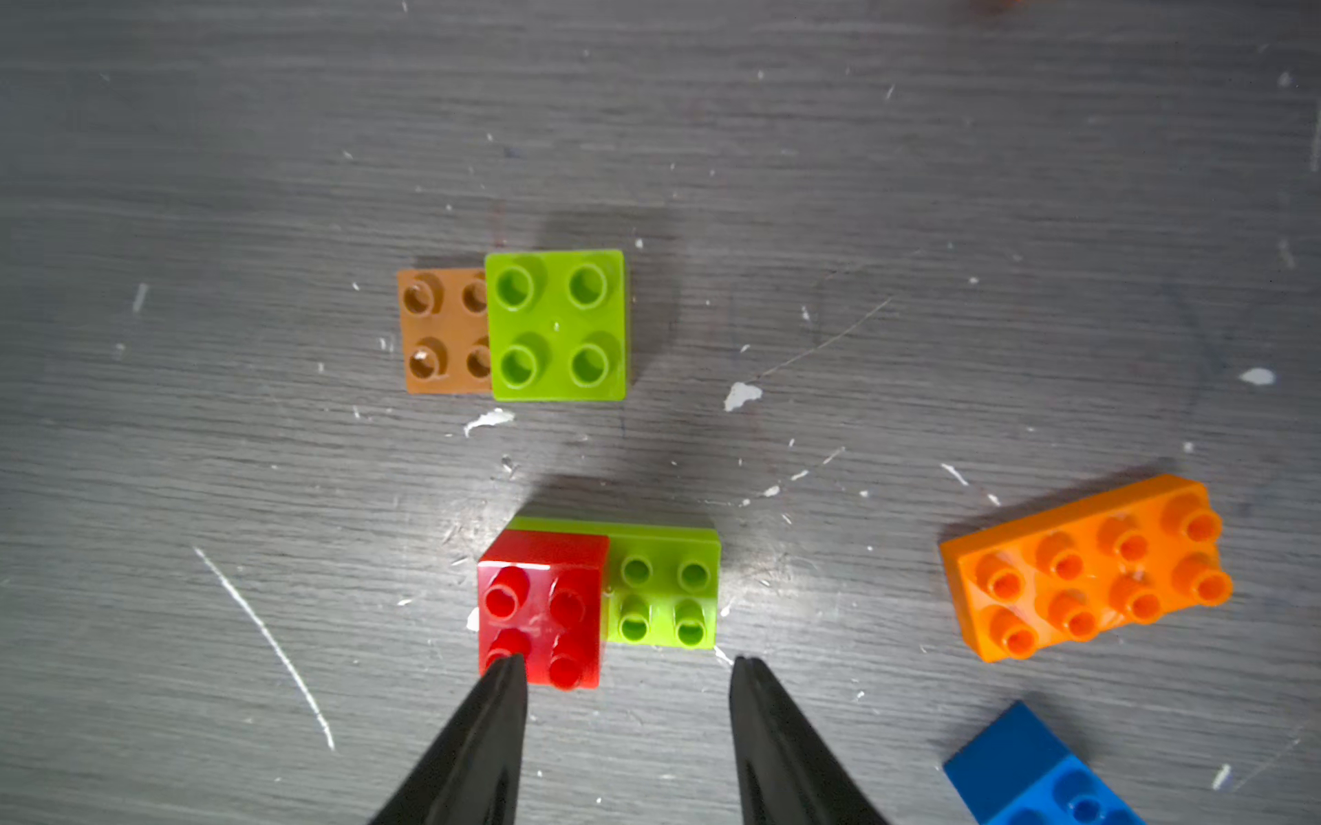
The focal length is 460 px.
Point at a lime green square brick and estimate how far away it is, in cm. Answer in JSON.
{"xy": [557, 296], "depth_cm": 10.2}
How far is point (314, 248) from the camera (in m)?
0.134
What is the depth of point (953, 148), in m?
0.118
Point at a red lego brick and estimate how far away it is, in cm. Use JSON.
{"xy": [539, 571], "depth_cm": 11.5}
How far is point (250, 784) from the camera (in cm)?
16.3
